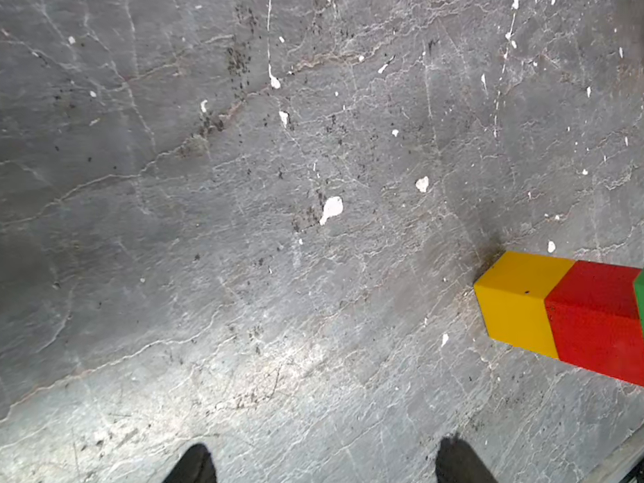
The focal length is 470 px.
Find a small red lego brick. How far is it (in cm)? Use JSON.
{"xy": [590, 301], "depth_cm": 19.2}
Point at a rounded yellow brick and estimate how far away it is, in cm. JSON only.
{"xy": [517, 284], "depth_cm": 22.2}
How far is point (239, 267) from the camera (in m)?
0.164
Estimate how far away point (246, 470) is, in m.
0.168
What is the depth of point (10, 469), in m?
0.128
